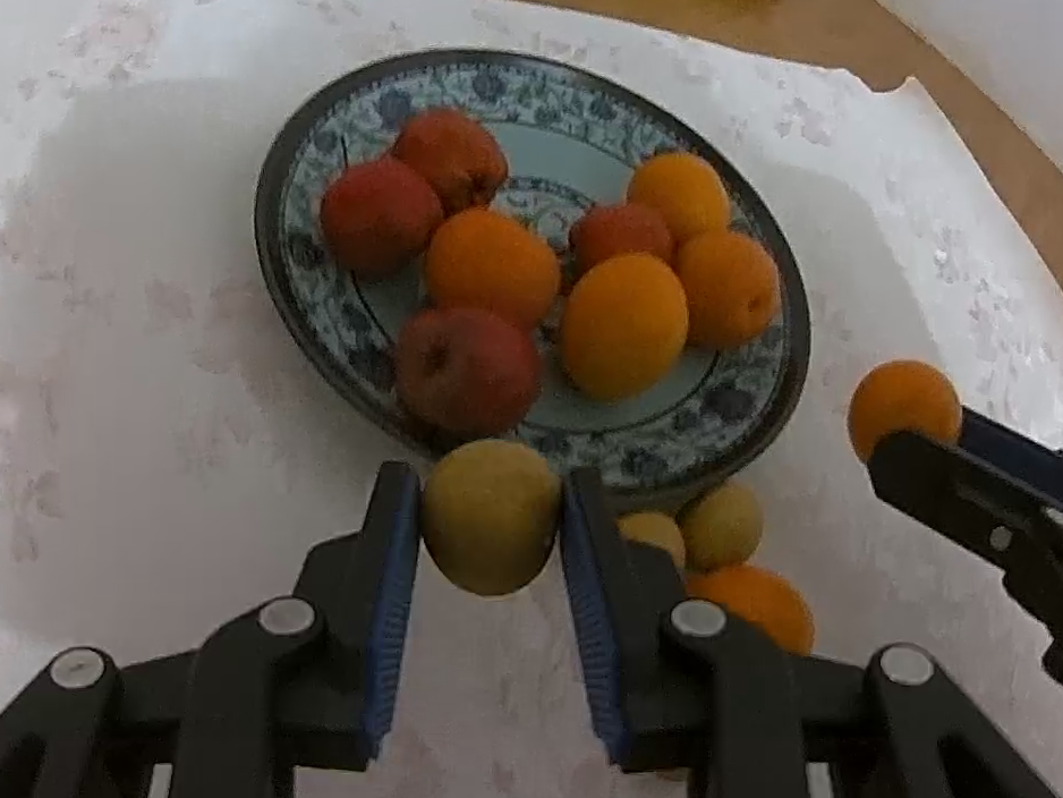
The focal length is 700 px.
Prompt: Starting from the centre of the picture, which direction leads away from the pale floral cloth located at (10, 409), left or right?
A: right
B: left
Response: A

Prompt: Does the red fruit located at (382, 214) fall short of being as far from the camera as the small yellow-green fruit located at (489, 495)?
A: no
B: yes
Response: A

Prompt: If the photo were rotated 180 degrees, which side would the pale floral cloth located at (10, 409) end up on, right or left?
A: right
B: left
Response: A

